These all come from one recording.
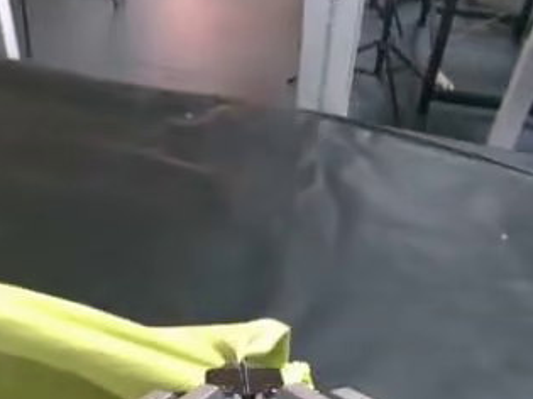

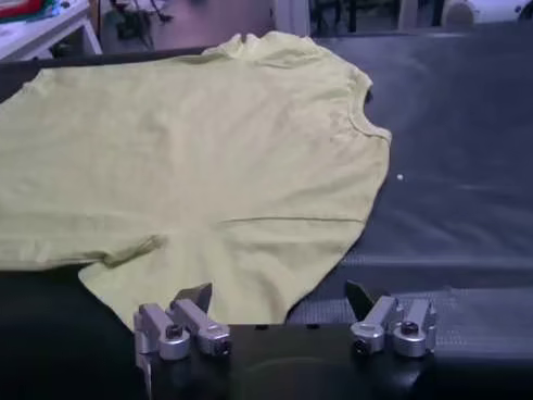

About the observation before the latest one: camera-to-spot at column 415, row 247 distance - 16.2 inches
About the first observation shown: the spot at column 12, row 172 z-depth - 16.8 inches
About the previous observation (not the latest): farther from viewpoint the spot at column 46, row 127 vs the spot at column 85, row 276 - the spot at column 46, row 127
